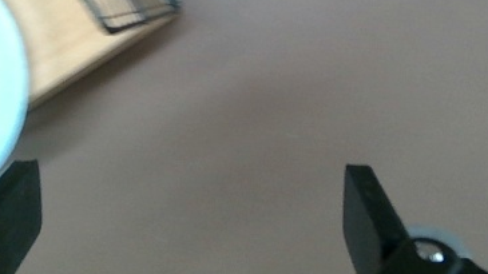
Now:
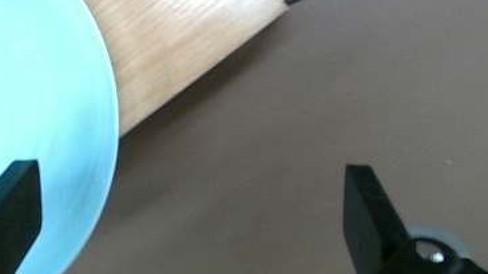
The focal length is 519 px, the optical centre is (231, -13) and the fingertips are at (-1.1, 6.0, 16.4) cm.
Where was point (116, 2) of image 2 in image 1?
[34, 12]
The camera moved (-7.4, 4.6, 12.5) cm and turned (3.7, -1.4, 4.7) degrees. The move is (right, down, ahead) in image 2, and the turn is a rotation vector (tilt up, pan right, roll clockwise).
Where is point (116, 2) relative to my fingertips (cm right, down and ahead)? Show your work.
In image 1: (34, 12)
Lens distortion: small
Without the rotation = (34, 12) rotated by (-3.7, 1.4, -4.7) degrees = (51, 61)
Parallax in x = 51 - 116 = -65 px
Pixels from centre = 51 - 231 = -180 px
Depth = (focal length * move right - pixels from centre * move ahead) / parallax = (519 * (-7.4) - (-180) * 12.5) / (-65) = (-3840.6 - (-2250)) / (-65) = -1590.6 / (-65) = 24.5 cm
Right of the camera = (x - centre x) * depth / focal length = (116 - 231) * 24.5 / 519 = -5.4 cm
Down from the camera = (y - centre y) * depth / focal length = (2 - (-13)) * 24.5 / 519 = 0.7 cm
From the fingertips = (right, down, depth) - fingertips = (-5.4, 0.7, 24.5) - (-1.1, 6.0, 16.4) = (-4.3, -5.3, 8.1) cm
Would closing now pinch that exact spot? no
